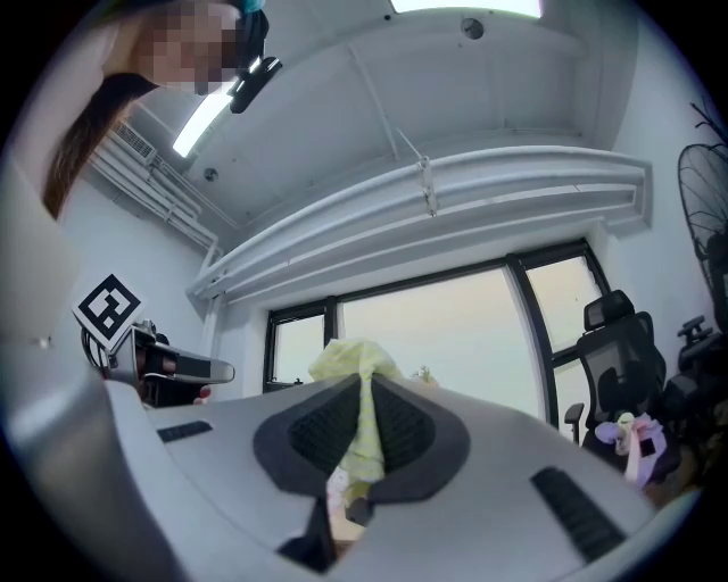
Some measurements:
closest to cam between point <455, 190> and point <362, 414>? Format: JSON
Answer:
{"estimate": "point <362, 414>"}
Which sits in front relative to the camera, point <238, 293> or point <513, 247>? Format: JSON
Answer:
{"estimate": "point <513, 247>"}
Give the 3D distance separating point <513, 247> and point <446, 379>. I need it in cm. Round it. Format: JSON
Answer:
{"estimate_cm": 117}
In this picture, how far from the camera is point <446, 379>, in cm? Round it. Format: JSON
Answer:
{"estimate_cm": 115}
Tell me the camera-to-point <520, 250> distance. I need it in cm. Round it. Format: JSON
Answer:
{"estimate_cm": 115}
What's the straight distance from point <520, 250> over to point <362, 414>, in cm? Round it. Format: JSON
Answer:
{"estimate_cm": 172}
